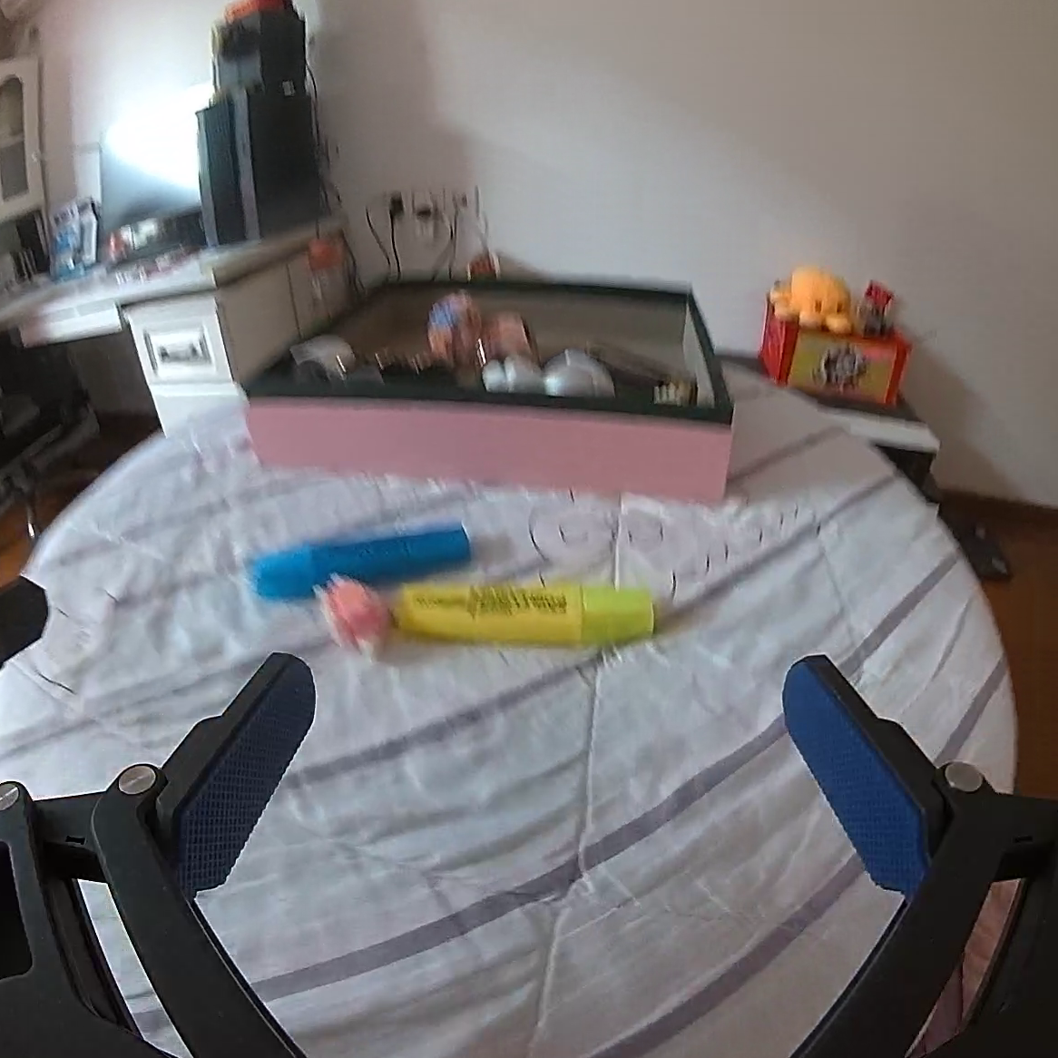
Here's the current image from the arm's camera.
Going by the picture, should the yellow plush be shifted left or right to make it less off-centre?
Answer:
Left
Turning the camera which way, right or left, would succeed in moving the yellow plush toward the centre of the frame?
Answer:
Right
